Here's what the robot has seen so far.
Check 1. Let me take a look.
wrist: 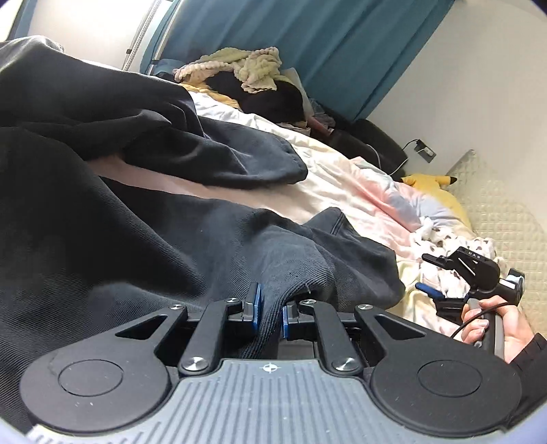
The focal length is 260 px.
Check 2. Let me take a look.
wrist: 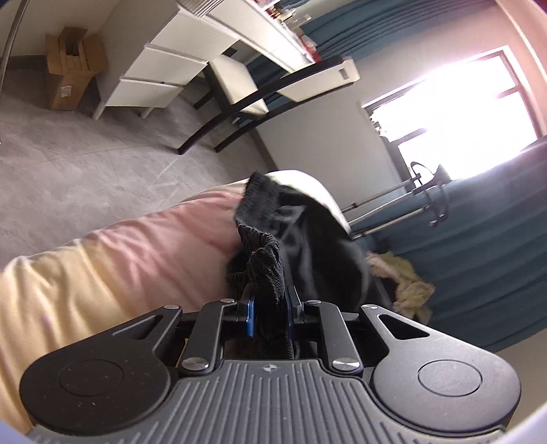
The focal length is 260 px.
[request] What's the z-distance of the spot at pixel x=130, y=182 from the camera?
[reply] ~88.3 cm
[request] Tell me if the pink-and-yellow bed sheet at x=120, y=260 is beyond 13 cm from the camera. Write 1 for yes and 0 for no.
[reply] 1
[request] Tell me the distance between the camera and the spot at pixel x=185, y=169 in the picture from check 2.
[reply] ~118.1 cm
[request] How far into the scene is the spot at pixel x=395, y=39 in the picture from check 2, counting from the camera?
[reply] ~120.9 cm
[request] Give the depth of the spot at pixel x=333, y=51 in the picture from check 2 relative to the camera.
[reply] ~138.3 cm
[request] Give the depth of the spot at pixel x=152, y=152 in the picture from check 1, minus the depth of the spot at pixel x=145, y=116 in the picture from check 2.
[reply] -77.6 cm
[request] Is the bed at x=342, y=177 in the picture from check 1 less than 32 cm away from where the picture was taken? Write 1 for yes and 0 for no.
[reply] 0
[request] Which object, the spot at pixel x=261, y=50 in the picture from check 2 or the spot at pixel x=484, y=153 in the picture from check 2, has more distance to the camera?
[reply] the spot at pixel x=484, y=153 in the picture from check 2
